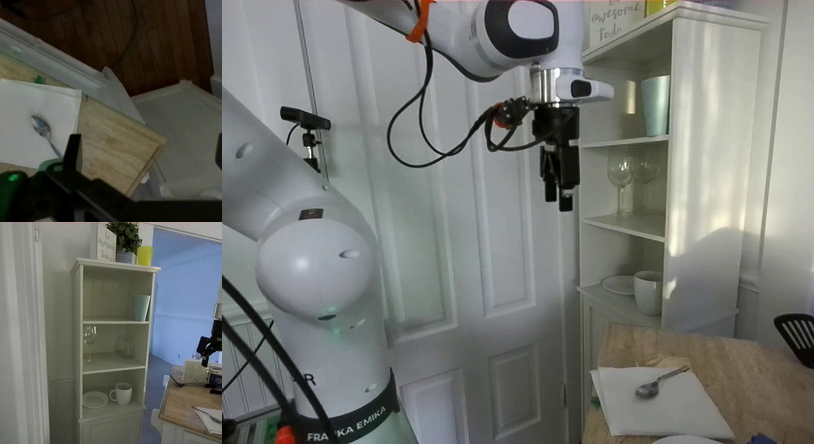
Question: how far away is the bench at column 114, row 136 from the paper napkin at column 18, row 122
[inches] Reply in plain English.
Answer: The Euclidean distance from the paper napkin at column 18, row 122 to the bench at column 114, row 136 measures 7.3 inches.

Question: how far away is pixel column 80, row 7 from pixel column 51, row 85
[inches] Reply in plain English.
Answer: The Euclidean distance from pixel column 51, row 85 to pixel column 80, row 7 measures 40.3 inches.

Question: how far away is pixel column 144, row 34 from pixel column 107, row 108
[inches] Reply in plain English.
Answer: The Euclidean distance from pixel column 107, row 108 to pixel column 144, row 34 measures 40.4 inches.

Question: how far away is pixel column 163, row 65 from pixel column 116, row 24
[inches] Reply in plain English.
Answer: The Euclidean distance from pixel column 116, row 24 to pixel column 163, row 65 measures 13.8 inches.

